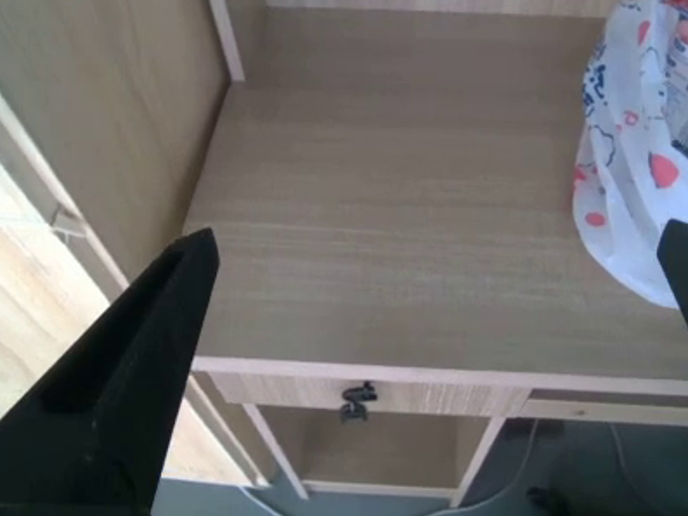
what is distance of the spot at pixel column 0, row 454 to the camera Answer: approx. 7.6 centimetres
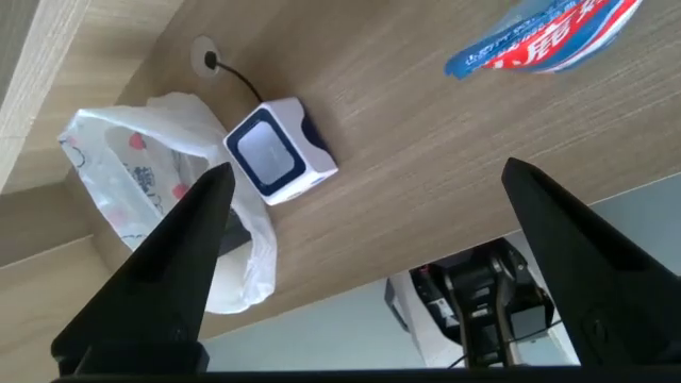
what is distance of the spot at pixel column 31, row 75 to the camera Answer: approx. 23.7 centimetres
